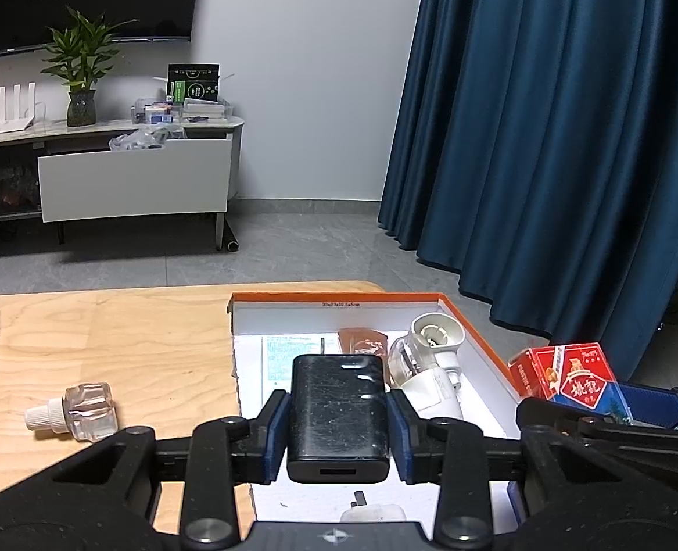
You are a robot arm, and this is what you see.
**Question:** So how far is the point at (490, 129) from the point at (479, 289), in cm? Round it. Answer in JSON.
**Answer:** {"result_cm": 55}

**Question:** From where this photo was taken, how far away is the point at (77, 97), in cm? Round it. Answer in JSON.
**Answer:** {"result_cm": 113}

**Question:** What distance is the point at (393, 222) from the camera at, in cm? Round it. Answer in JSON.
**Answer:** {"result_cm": 180}

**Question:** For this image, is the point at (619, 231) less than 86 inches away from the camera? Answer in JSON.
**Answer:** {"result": true}

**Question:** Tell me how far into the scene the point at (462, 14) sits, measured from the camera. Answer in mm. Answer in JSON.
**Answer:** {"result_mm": 1316}

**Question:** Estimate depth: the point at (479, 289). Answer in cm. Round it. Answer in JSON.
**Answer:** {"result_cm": 141}

